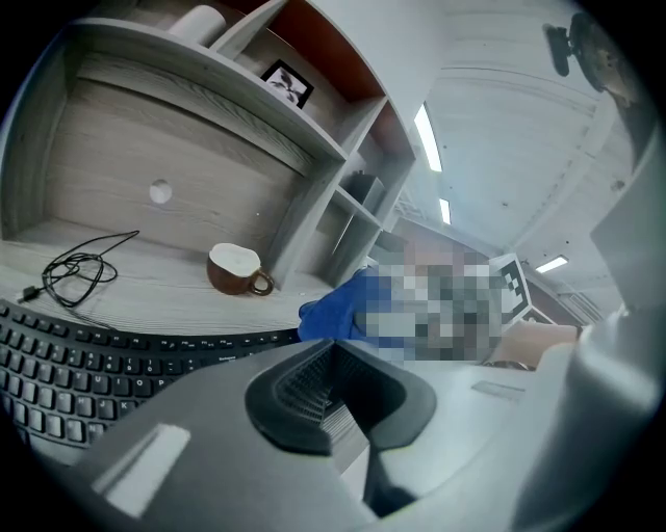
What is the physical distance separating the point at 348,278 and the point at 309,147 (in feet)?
1.386

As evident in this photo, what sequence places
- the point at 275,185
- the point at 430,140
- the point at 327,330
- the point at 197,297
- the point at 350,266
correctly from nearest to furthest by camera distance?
1. the point at 327,330
2. the point at 197,297
3. the point at 275,185
4. the point at 350,266
5. the point at 430,140

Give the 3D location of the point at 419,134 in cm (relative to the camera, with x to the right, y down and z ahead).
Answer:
(108.7, -161.0, 146.1)

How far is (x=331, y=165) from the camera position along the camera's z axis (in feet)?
1.079

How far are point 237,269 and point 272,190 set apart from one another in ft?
0.762

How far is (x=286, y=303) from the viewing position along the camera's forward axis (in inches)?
13.06

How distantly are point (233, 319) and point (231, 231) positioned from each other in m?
0.238

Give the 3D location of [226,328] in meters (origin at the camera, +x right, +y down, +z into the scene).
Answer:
(-0.153, 0.094, 0.191)

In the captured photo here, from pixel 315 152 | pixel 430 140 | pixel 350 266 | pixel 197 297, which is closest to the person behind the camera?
pixel 197 297

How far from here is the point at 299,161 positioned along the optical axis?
0.350 metres

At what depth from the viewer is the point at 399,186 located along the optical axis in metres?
0.487

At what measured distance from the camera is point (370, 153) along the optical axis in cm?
48.7

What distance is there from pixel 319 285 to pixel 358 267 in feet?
0.483

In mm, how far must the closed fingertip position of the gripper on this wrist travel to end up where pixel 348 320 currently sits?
51

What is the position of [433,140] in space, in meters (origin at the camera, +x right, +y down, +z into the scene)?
(1.245, -1.521, 1.430)

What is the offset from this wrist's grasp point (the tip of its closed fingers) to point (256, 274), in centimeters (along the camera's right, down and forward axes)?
(-14.8, -3.3, 16.3)

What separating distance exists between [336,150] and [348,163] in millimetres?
42

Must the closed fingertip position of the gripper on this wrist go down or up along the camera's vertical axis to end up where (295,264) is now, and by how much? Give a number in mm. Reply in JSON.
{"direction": "up", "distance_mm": 52}

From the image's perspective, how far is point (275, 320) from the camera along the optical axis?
0.264 metres

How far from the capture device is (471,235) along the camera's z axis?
353.5 cm

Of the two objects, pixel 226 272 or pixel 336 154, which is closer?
pixel 226 272

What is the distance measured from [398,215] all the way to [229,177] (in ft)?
20.349

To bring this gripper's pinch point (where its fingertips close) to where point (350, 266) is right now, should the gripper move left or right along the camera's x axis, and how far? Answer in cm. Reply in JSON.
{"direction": "right", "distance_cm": 5.6}

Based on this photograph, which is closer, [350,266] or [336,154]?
[336,154]

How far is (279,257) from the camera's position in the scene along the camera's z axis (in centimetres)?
39.3

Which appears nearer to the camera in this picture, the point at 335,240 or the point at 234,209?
the point at 234,209

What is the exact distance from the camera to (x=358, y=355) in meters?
0.084
